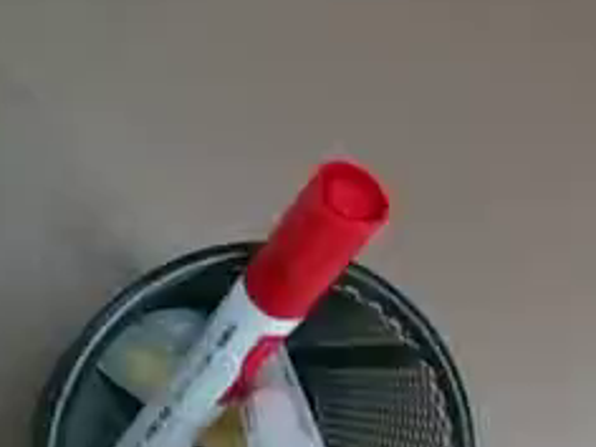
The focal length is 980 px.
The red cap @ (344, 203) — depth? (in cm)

about 16.9cm

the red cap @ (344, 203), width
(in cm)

about 1.4cm

